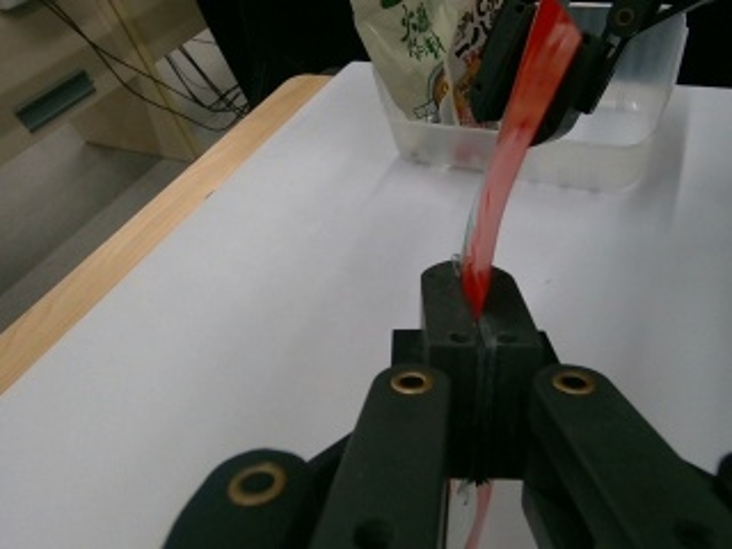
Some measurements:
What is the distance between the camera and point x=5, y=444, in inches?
Its depth is about 13.7 in.
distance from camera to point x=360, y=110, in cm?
That's 54.4 cm.
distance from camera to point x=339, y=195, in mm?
I'd estimate 451 mm.
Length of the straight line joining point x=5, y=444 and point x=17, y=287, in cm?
It comes to 134.3 cm.
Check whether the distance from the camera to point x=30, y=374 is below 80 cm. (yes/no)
Yes.
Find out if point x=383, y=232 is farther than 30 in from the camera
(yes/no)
No.
